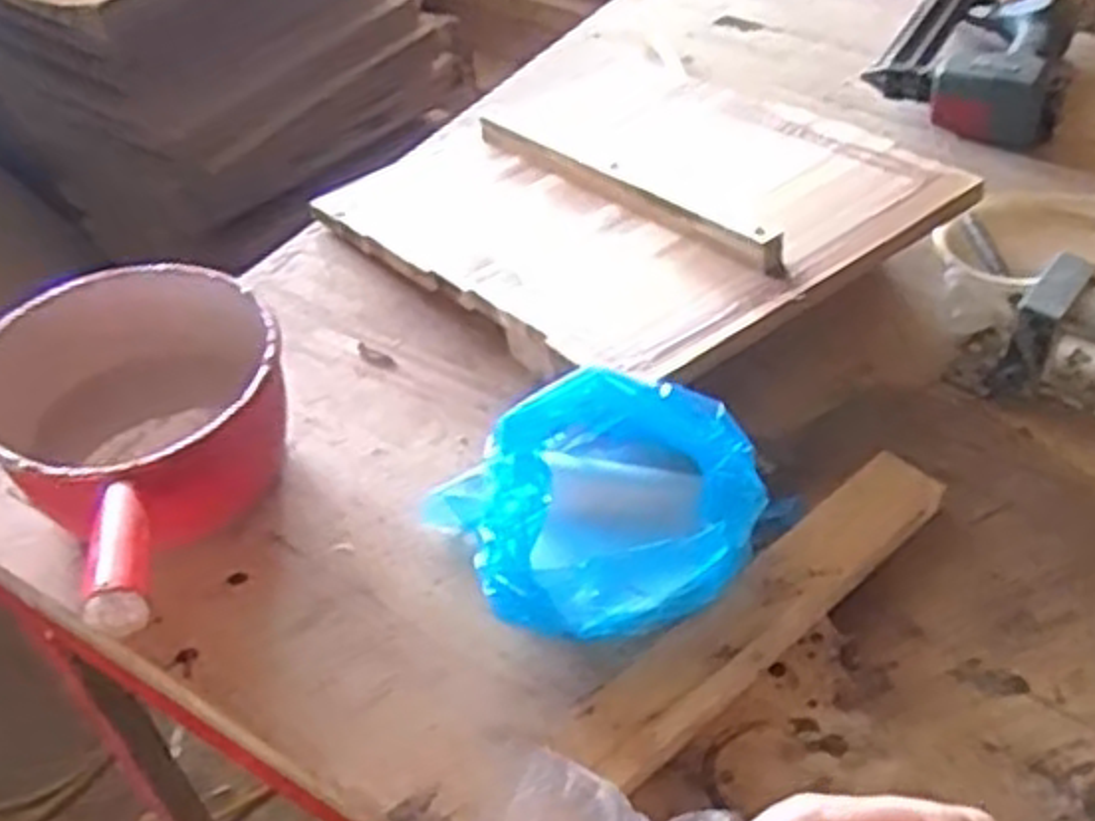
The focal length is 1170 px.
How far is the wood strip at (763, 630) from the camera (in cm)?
70.1
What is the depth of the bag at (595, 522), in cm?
71.4
